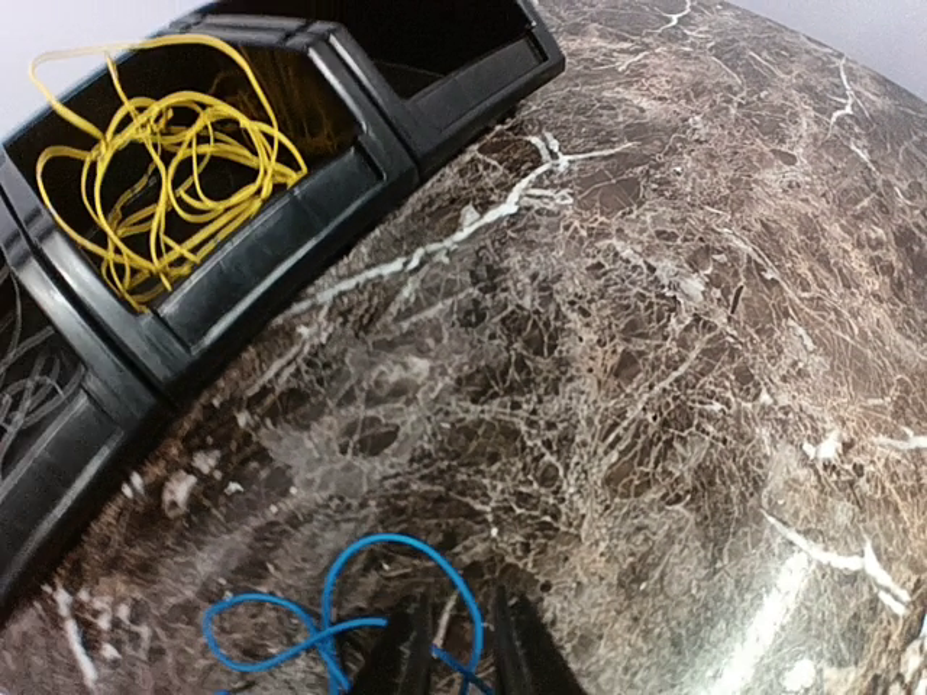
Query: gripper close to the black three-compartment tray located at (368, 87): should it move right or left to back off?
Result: Right.
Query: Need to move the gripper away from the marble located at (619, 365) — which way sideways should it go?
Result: Left.
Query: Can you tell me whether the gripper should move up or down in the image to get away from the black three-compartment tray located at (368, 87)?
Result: Down.
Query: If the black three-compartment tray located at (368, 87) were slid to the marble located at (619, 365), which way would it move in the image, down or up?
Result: Down.
